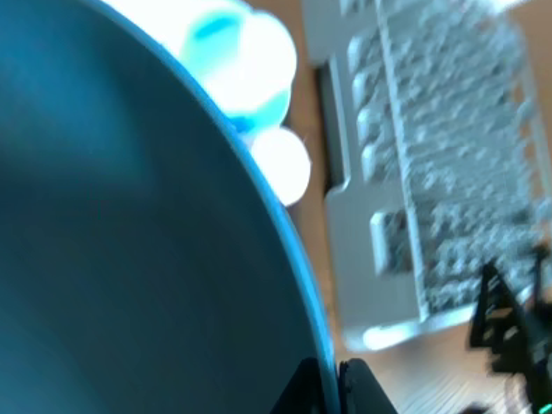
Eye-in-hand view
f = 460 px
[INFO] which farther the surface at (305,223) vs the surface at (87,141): the surface at (305,223)
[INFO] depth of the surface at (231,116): 15.0 inches
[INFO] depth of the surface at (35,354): 5.9 inches
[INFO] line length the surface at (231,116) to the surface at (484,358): 22.3 inches
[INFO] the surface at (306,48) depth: 20.9 inches
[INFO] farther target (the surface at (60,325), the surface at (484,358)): the surface at (484,358)
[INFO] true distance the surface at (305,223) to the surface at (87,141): 13.8 inches
